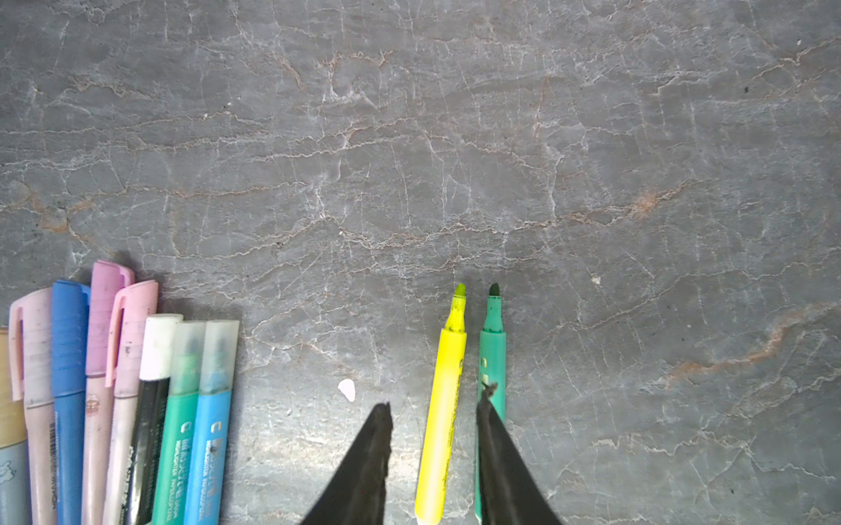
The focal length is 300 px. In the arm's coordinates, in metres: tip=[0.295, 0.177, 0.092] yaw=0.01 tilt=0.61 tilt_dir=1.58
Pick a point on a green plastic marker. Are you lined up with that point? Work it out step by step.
Green plastic marker: at (492, 337)
Spot straight below the gripper: (427, 363)
Gap right in the picture ~ 0.036 m
Gap up in the picture ~ 0.016 m
Picture right, in the arm's axes = (cos(yaw), sin(yaw)) = (cos(0.01), sin(0.01)) = (1.000, 0.010)
Picture up, in the arm's axes = (-sin(yaw), cos(yaw)) = (-0.010, 1.000)
Move = gap right * picture right + gap up * picture up = 0.036 * (1.000, 0.010) + 0.016 * (-0.010, 1.000) = (0.036, 0.016) m
Goal = tip + move = (0.295, 0.177) + (0.036, 0.016) = (0.331, 0.193) m
Distance to move = sqrt(0.036**2 + 0.016**2) = 0.039 m
Lined up (within 0.02 m)? 0.039 >= 0.02, so no
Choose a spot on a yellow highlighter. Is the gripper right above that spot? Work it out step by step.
Yellow highlighter: at (454, 337)
Spot straight below the gripper: (427, 363)
Gap right in the picture ~ 0.014 m
Gap up in the picture ~ 0.016 m
Picture right, in the arm's axes = (cos(yaw), sin(yaw)) = (cos(0.01), sin(0.01)) = (1.000, 0.010)
Picture up, in the arm's axes = (-sin(yaw), cos(yaw)) = (-0.010, 1.000)
Move = gap right * picture right + gap up * picture up = 0.014 * (1.000, 0.010) + 0.016 * (-0.010, 1.000) = (0.014, 0.016) m
Goal = tip + move = (0.295, 0.177) + (0.014, 0.016) = (0.309, 0.193) m
Distance to move = sqrt(0.014**2 + 0.016**2) = 0.021 m
Lined up (within 0.02 m)? 0.021 >= 0.02, so no
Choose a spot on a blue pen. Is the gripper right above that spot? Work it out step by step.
Blue pen: at (220, 332)
Spot straight below the gripper: (427, 363)
Gap right in the picture ~ -0.114 m
Gap up in the picture ~ 0.019 m
Picture right, in the arm's axes = (cos(yaw), sin(yaw)) = (cos(0.01), sin(0.01)) = (1.000, 0.010)
Picture up, in the arm's axes = (-sin(yaw), cos(yaw)) = (-0.010, 1.000)
Move = gap right * picture right + gap up * picture up = -0.114 * (1.000, 0.010) + 0.019 * (-0.010, 1.000) = (-0.114, 0.018) m
Goal = tip + move = (0.295, 0.177) + (-0.114, 0.018) = (0.181, 0.195) m
Distance to move = sqrt((-0.114)**2 + 0.018**2) = 0.115 m
Lined up (within 0.02 m)? 0.115 >= 0.02, so no
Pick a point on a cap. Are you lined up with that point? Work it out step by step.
Cap: at (112, 276)
Spot straight below the gripper: (427, 363)
Gap right in the picture ~ -0.175 m
Gap up in the picture ~ 0.049 m
Picture right, in the arm's axes = (cos(yaw), sin(yaw)) = (cos(0.01), sin(0.01)) = (1.000, 0.010)
Picture up, in the arm's axes = (-sin(yaw), cos(yaw)) = (-0.010, 1.000)
Move = gap right * picture right + gap up * picture up = -0.175 * (1.000, 0.010) + 0.049 * (-0.010, 1.000) = (-0.175, 0.047) m
Goal = tip + move = (0.295, 0.177) + (-0.175, 0.047) = (0.120, 0.224) m
Distance to move = sqrt((-0.175)**2 + 0.047**2) = 0.181 m
Lined up (within 0.02 m)? 0.181 >= 0.02, so no
